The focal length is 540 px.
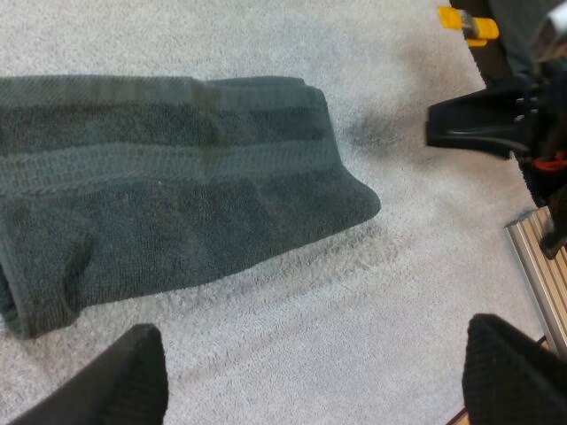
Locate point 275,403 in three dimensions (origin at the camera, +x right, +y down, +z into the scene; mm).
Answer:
(-13, 124, 371)

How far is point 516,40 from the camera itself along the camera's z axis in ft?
3.817

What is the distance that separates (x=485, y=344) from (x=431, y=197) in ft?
1.480

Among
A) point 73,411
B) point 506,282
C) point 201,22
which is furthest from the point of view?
point 506,282

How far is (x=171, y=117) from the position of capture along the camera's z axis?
0.384m

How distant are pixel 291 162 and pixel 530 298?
319 mm

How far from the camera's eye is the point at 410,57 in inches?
22.60

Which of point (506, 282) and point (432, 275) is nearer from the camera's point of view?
point (432, 275)

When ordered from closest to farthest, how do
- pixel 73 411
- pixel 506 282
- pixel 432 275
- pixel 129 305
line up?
1. pixel 73 411
2. pixel 129 305
3. pixel 432 275
4. pixel 506 282

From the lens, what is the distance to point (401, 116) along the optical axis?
21.19 inches

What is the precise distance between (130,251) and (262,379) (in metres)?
0.124

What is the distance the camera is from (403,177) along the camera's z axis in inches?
20.23

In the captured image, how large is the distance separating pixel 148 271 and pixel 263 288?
0.283 feet

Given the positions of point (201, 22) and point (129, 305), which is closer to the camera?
point (129, 305)

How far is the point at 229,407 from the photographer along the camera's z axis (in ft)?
1.149

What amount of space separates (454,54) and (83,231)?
1.561ft

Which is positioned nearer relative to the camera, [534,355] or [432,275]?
[534,355]

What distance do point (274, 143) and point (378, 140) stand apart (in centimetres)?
12.3

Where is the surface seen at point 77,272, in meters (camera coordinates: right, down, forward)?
(-0.127, 0.029, 0.318)

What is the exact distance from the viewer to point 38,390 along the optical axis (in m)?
0.290

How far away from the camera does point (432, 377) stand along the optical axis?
0.465 meters

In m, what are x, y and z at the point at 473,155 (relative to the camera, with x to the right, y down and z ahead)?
(0.196, -0.073, 0.593)

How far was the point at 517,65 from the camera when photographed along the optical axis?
1.179 metres
